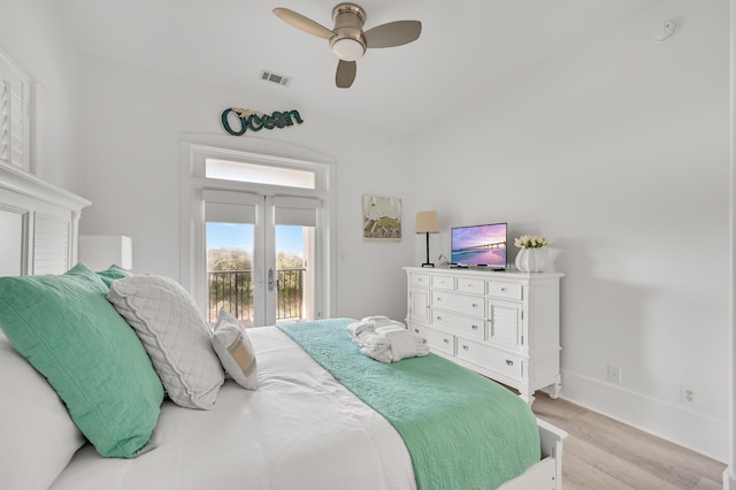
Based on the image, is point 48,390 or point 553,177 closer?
point 48,390

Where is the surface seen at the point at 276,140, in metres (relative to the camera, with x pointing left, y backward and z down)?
(1.01, -3.55, -1.15)

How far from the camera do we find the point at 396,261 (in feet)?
14.3

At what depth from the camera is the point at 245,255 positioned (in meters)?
3.47

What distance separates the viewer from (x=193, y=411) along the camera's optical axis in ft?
3.40

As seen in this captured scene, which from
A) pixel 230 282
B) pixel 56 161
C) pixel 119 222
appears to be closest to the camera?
pixel 56 161

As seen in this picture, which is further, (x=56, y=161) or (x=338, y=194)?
(x=338, y=194)

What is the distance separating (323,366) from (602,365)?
2288 mm

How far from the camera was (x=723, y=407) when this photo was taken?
1.89 metres

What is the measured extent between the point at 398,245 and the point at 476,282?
1632 mm

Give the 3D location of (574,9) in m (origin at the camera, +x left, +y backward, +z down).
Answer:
(-1.47, -2.28, -1.68)

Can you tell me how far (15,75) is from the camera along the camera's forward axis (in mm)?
1684

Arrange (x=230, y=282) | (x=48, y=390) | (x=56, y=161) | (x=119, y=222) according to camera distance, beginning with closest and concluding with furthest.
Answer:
1. (x=48, y=390)
2. (x=56, y=161)
3. (x=119, y=222)
4. (x=230, y=282)

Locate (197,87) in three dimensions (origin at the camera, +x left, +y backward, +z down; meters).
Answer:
(1.69, -3.16, -1.55)

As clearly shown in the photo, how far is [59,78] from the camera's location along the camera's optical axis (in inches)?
87.1

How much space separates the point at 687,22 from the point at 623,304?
6.30 ft

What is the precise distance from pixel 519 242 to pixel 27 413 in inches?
113

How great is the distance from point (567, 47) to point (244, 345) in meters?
3.32

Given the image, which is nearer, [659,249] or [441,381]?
[441,381]

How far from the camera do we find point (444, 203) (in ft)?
13.2

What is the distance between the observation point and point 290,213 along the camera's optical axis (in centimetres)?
369

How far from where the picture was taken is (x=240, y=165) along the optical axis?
348cm

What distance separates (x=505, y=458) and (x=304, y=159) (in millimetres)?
3357
